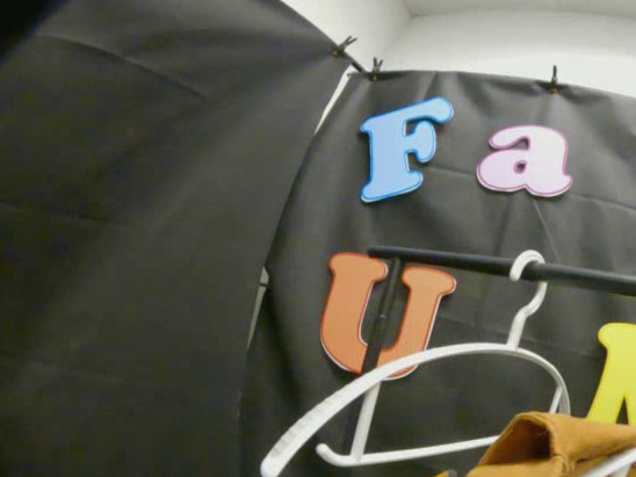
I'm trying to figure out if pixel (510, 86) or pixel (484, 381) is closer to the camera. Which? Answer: pixel (484, 381)
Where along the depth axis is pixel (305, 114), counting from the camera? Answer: 40.0 inches
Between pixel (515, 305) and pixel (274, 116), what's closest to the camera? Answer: pixel (515, 305)
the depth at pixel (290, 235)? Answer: 38.3 inches
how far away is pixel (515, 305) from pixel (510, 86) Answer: 27.9 inches
